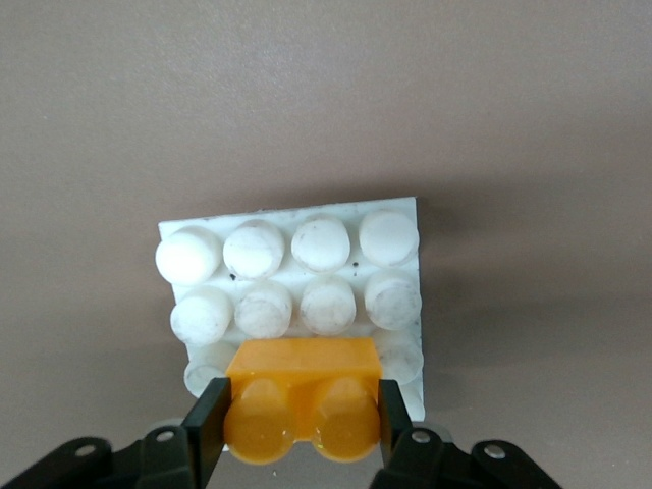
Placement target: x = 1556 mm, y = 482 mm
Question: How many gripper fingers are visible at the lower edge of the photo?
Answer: Two fingers

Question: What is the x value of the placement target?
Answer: 1556 mm

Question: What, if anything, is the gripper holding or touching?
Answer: The gripper is holding an orange toy brick between its fingers.

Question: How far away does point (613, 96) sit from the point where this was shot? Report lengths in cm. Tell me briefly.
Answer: Around 18.5 cm.

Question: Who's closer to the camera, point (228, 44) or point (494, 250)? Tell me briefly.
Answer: Should be point (228, 44).

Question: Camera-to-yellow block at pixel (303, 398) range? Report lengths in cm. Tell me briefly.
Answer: Looks like 14.6 cm.

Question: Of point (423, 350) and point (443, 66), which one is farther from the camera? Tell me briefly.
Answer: I'd go with point (423, 350).

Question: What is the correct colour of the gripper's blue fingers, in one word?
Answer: Black

